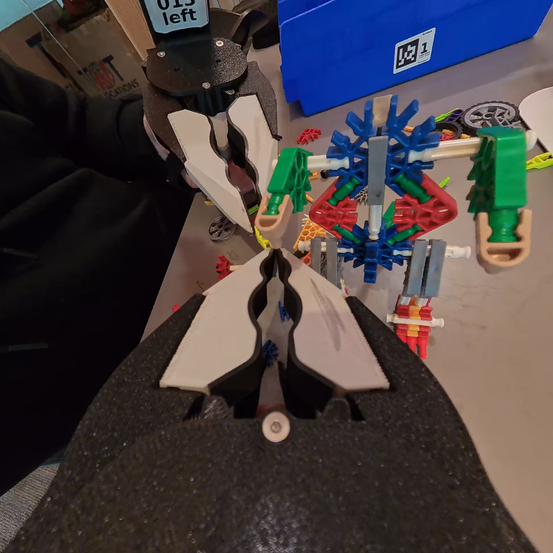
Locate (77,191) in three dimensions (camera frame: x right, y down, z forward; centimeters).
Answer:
(-19.2, -8.3, 23.0)

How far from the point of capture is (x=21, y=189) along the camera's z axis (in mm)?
197

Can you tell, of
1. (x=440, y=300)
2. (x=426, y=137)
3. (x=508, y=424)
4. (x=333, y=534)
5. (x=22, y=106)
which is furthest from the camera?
(x=22, y=106)

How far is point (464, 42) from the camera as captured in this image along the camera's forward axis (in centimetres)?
26.5

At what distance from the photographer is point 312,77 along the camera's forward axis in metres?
0.288

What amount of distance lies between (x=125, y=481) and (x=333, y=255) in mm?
122

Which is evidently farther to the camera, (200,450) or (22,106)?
(22,106)

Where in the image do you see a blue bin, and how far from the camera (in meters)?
(392, 41), 0.260 meters

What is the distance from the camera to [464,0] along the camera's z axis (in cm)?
23.3

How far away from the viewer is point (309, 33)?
0.250 meters

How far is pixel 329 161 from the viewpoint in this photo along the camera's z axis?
0.306 feet

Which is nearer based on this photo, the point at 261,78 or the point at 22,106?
the point at 261,78

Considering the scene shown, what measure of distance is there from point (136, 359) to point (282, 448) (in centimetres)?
4.9

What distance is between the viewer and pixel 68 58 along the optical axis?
2171 mm

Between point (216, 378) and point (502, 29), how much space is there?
1.444ft

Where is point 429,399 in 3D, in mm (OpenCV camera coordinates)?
(40, 32, 61)

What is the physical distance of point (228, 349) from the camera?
0.074m

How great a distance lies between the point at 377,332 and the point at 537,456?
13.0 centimetres
